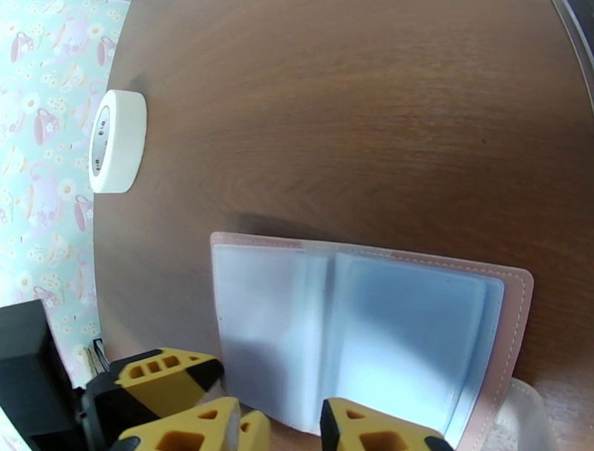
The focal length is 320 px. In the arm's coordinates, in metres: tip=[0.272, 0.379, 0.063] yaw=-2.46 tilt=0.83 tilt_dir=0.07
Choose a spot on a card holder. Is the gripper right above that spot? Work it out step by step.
Card holder: at (322, 320)
Spot straight below the gripper: (370, 356)
Error right in the image ≈ -0.024 m
Error up in the image ≈ 0.013 m
Image right, in the arm's axes = (cos(yaw), sin(yaw)) = (cos(-2.46), sin(-2.46)) = (-0.777, -0.630)
Image up, in the arm's axes = (-sin(yaw), cos(yaw)) = (0.630, -0.777)
Move = error right × image right + error up × image up = -0.024 × (-0.777, -0.630) + 0.013 × (0.630, -0.777) = (0.027, 0.005) m
New position = tip + move = (0.272, 0.379) + (0.027, 0.005) = (0.299, 0.384) m
Distance to move = √(0.027² + 0.005²) = 0.027 m
Lined up (within 0.02 m)? 0.027 ≥ 0.02, so no
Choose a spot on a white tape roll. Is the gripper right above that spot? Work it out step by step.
White tape roll: at (118, 135)
Spot straight below the gripper: (370, 356)
Error right in the image ≈ -0.227 m
Error up in the image ≈ 0.147 m
Image right, in the arm's axes = (cos(yaw), sin(yaw)) = (cos(-2.46), sin(-2.46)) = (-0.777, -0.630)
Image up, in the arm's axes = (-sin(yaw), cos(yaw)) = (0.630, -0.777)
Move = error right × image right + error up × image up = -0.227 × (-0.777, -0.630) + 0.147 × (0.630, -0.777) = (0.269, 0.029) m
New position = tip + move = (0.272, 0.379) + (0.269, 0.029) = (0.541, 0.408) m
Distance to move = √(0.269² + 0.029²) = 0.271 m
Lined up (within 0.02 m)? 0.271 ≥ 0.02, so no
